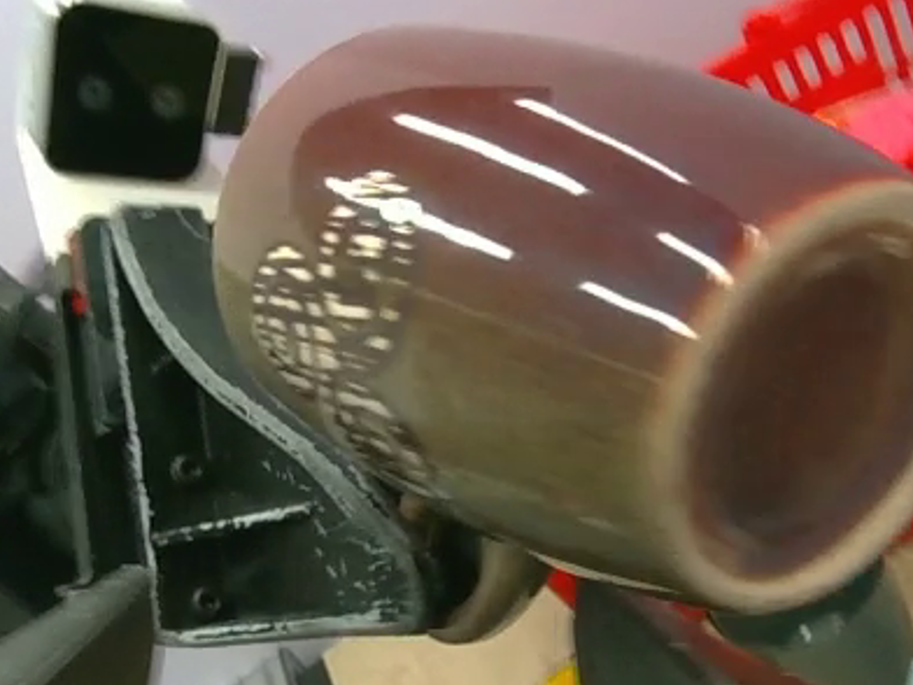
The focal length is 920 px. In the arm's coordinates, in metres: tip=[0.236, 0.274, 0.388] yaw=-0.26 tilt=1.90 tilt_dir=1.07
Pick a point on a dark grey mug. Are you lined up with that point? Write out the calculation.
Dark grey mug: pixel (851, 641)
Where the gripper would land if it went straight down: (374, 601)
Offset right in the image ≈ 0.085 m
Offset up in the image ≈ 0.223 m (as if seen from straight overhead; perspective puts the point's pixel below the landing spot)
Image right, in the arm's axes = (cos(yaw), sin(yaw)) = (cos(-0.26), sin(-0.26)) = (0.966, -0.257)
Image up, in the arm's axes = (-sin(yaw), cos(yaw)) = (0.257, 0.966)
Move = offset right × image right + offset up × image up = 0.085 × (0.966, -0.257) + 0.223 × (0.257, 0.966) = (0.139, 0.194) m
Target = tip + move = (0.236, 0.274) + (0.139, 0.194) = (0.375, 0.468) m
Distance to move = √(0.139² + 0.194²) = 0.239 m
Lined up (within 0.02 m)? 0.239 ≥ 0.02, so no
